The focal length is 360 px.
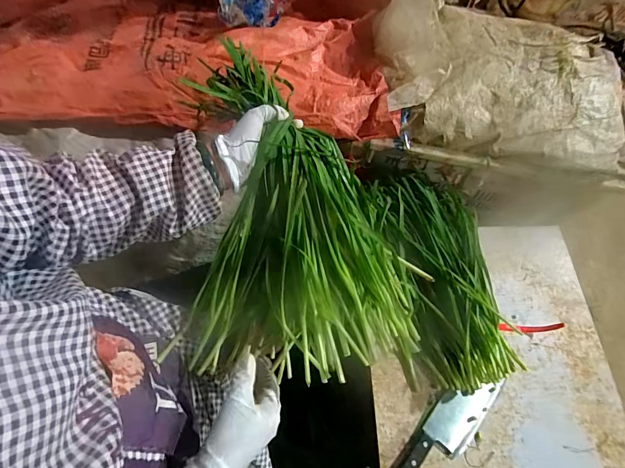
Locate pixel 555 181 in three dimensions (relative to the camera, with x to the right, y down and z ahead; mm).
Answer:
(504, -108, 768)

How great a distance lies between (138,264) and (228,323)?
290mm

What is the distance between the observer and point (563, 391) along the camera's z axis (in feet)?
1.980

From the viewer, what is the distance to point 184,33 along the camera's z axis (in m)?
0.747

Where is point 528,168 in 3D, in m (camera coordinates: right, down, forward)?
(0.442, -0.133, 0.758)

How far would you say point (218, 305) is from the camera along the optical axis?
1.526 ft

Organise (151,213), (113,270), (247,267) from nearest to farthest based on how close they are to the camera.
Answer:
(151,213) → (247,267) → (113,270)

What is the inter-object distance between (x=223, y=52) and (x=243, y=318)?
533 millimetres

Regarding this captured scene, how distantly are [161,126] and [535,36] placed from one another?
2.680ft

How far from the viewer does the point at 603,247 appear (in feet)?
3.523

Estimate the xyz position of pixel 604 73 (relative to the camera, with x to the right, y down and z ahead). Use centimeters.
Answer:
(60.0, -33.0, 77.0)

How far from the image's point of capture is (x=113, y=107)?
2.181 feet

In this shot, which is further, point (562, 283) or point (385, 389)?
point (562, 283)

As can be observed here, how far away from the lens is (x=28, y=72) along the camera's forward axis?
0.677 metres

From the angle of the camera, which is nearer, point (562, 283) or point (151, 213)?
point (151, 213)

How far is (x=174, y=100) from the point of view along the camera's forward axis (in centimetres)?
67.1

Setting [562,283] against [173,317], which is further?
[562,283]

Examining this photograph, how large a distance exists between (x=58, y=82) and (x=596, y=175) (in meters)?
1.048

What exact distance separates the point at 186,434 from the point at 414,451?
1.138ft

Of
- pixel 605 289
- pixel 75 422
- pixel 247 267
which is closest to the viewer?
pixel 75 422

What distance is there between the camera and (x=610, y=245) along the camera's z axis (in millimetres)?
1079

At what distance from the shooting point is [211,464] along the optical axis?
0.335m

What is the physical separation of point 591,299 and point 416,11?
87.6cm
